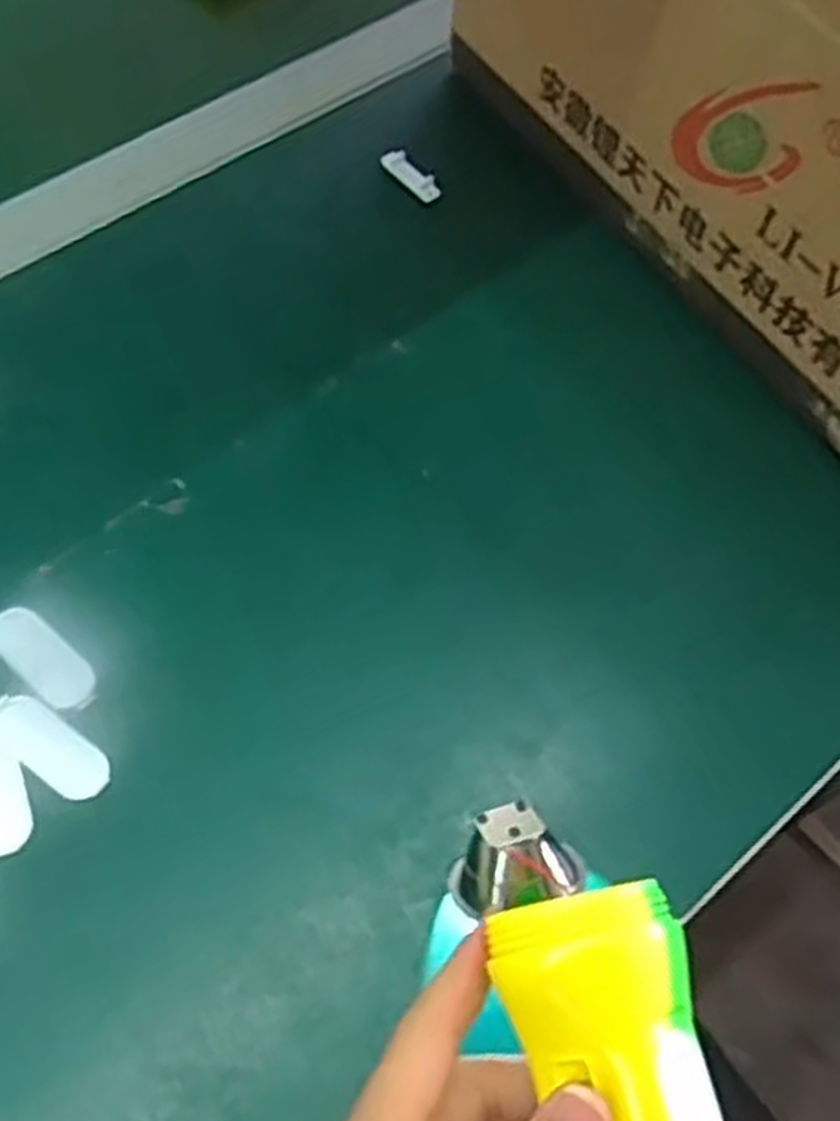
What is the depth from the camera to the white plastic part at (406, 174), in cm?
51.0
